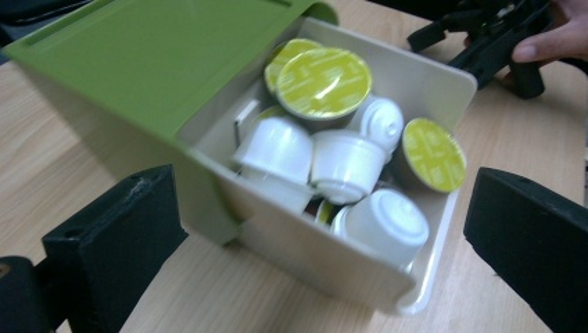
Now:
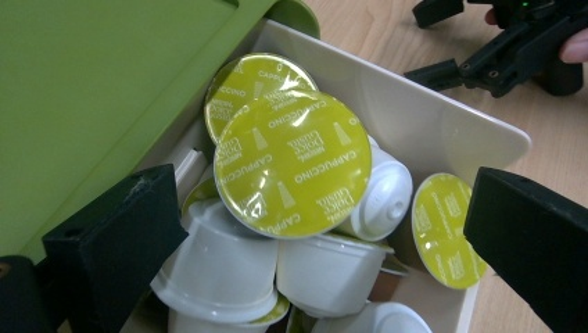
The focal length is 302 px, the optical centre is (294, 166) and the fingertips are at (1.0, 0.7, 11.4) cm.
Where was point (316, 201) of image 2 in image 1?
[339, 100]
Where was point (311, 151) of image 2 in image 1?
[335, 76]
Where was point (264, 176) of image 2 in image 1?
[307, 89]
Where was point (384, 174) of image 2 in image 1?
[383, 105]
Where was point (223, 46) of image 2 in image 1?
[278, 27]
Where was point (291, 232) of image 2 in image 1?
[324, 114]
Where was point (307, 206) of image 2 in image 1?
[333, 102]
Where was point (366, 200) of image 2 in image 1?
[371, 119]
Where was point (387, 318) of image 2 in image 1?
[385, 195]
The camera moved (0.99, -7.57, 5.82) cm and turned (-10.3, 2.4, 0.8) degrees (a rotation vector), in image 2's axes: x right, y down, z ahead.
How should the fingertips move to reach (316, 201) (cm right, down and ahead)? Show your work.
In image 1: (339, 100)
Lens distortion: small
Without the rotation = (339, 100) rotated by (10.3, -2.4, -0.8) degrees = (327, 40)
Parallax in y = 40 - 201 = -161 px
Pixels from centre = 40 - 166 = -126 px
Depth = (focal length · move down - pixels from centre · move ahead) / parallax = (302 · (-7.57) - (-126) · 5.82) / (-161) = (-2286.14 - (-733.32)) / (-161) = -1552.82 / (-161) = 9.6 cm
Right of the camera = (x - centre x) · depth / focal length = (316 - 294) · 9.6 / 302 = 0.7 cm
Down from the camera = (y - centre y) · depth / focal length = (201 - 166) · 9.6 / 302 = 1.1 cm
Offset = (right, down, depth) - fingertips = (0.7, 1.1, 9.6) - (1.0, 0.7, 11.4) = (-0.3, 0.4, -1.8) cm
Between the fingers? yes
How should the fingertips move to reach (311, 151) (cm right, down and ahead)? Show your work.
In image 1: (335, 76)
Lens distortion: small
Without the rotation = (335, 76) rotated by (10.3, -2.4, -0.8) degrees = (323, 13)
Parallax in y = 13 - 151 = -138 px
Pixels from centre = 13 - 166 = -153 px
Depth = (focal length · move down - pixels from centre · move ahead) / parallax = (302 · (-7.57) - (-153) · 5.82) / (-138) = (-2286.14 - (-890.46)) / (-138) = -1395.68 / (-138) = 10.1 cm
Right of the camera = (x - centre x) · depth / focal length = (311 - 294) · 10.1 / 302 = 0.6 cm
Down from the camera = (y - centre y) · depth / focal length = (151 - 166) · 10.1 / 302 = -0.5 cm
Offset = (right, down, depth) - fingertips = (0.6, -0.5, 10.1) - (1.0, 0.7, 11.4) = (-0.4, -1.2, -1.3) cm
Between the fingers? maybe
